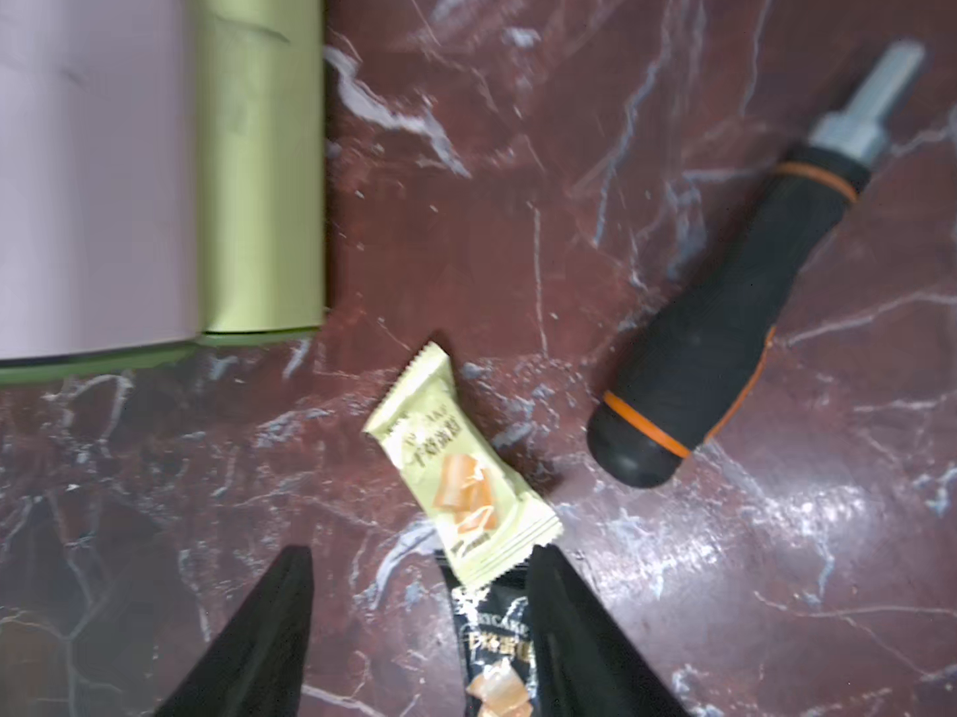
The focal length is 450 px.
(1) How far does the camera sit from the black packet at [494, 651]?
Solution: 19.2 cm
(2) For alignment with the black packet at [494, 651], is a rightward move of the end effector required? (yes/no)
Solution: yes
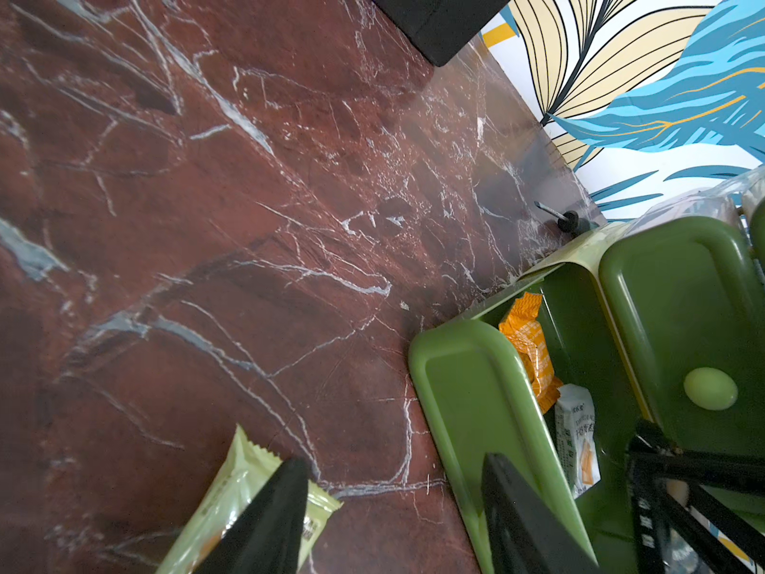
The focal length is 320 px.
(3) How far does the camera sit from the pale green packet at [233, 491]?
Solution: 10.8 cm
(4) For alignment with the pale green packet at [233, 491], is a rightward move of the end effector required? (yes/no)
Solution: no
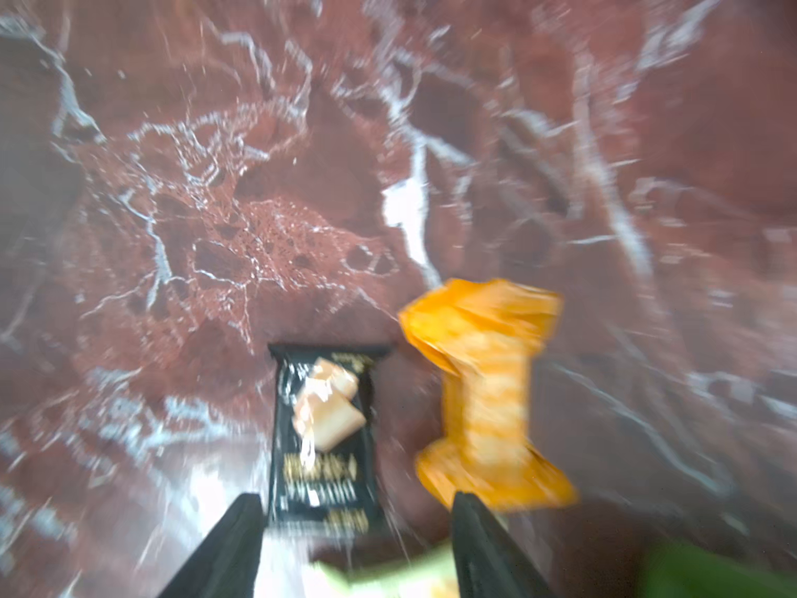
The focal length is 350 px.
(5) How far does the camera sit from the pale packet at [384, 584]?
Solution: 13.7 cm
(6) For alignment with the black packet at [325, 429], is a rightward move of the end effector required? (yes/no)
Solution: no
